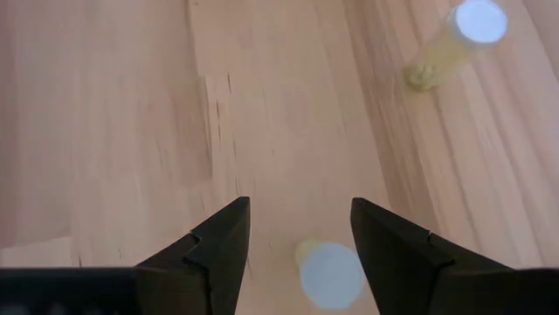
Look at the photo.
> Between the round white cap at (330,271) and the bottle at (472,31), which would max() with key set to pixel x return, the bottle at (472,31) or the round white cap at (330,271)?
The bottle
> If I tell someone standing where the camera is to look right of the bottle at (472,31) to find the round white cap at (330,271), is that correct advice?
No
